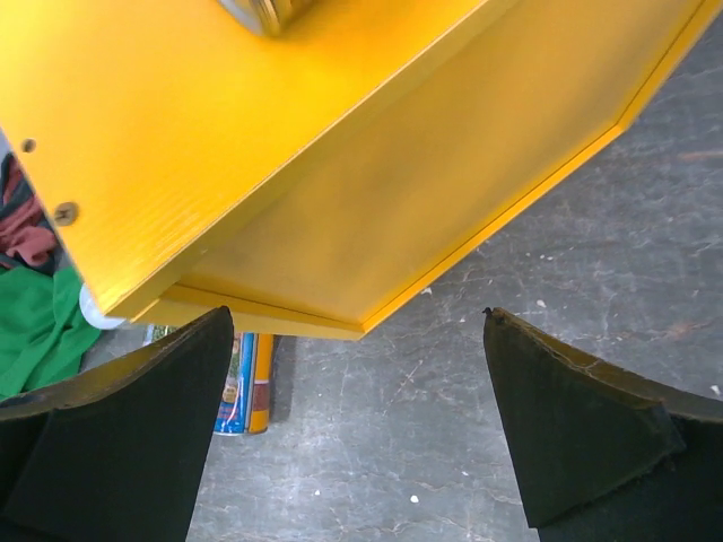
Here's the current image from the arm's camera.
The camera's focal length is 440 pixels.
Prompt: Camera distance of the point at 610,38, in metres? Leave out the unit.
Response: 0.235

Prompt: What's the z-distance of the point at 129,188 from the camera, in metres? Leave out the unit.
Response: 0.132

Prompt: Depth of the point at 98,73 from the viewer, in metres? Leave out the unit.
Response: 0.142

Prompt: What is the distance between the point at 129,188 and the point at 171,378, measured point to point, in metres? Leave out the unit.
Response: 0.064

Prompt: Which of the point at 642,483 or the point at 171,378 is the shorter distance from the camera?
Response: point at 642,483

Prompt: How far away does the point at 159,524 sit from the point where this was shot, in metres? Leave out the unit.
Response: 0.098

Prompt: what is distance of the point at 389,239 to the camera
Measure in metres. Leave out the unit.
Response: 0.270

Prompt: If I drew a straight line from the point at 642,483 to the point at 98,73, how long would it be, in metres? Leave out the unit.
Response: 0.177

